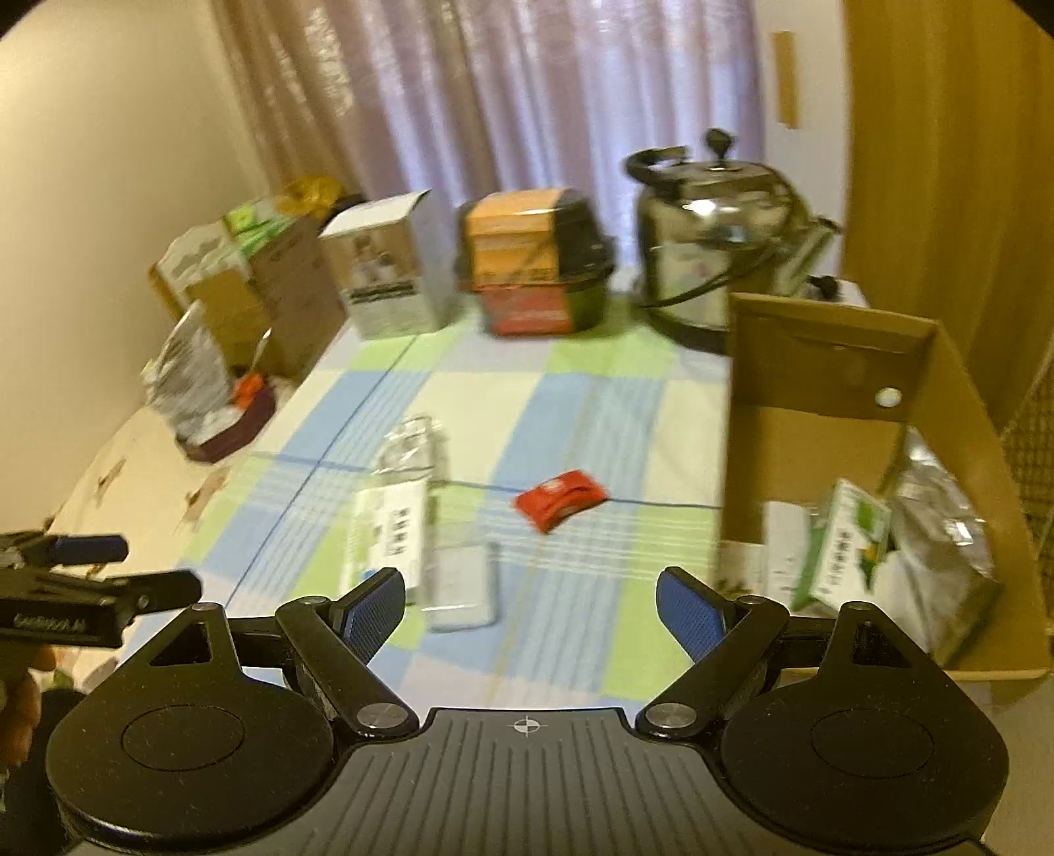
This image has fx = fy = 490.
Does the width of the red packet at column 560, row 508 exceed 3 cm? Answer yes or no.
yes

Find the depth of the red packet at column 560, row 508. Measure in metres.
about 0.42 m

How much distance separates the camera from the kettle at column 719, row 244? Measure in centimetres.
about 47 cm

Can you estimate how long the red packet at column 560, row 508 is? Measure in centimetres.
about 7 cm

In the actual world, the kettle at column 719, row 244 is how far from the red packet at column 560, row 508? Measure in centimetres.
about 33 cm

